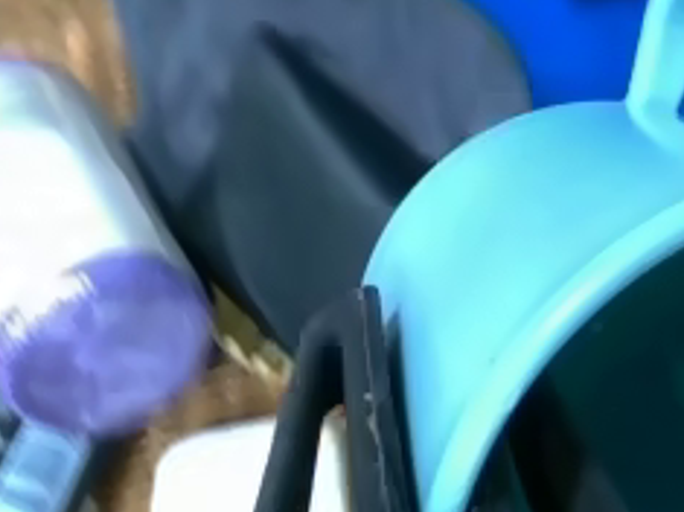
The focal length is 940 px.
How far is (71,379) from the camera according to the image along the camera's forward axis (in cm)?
25.6

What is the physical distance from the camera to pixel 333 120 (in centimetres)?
28.1

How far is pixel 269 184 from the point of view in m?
0.28

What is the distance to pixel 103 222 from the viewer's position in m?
0.26

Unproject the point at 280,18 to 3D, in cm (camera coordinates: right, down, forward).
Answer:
(-2.0, -7.6, 31.5)

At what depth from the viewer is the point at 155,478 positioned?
0.31m

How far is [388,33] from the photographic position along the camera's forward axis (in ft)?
0.98

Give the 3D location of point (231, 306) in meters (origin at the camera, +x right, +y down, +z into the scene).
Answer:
(-0.035, 0.017, 0.298)

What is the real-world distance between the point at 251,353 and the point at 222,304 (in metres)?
0.02

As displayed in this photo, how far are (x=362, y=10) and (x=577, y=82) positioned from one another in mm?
84

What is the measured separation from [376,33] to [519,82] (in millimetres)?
61

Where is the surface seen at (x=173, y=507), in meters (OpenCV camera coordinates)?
(-0.052, 0.078, 0.283)

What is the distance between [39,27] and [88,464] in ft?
0.64

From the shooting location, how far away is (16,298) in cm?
24.5

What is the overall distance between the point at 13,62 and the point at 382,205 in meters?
0.14

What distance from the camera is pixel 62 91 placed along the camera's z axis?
1.013 feet

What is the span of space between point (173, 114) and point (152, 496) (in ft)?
0.45

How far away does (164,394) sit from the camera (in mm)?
278
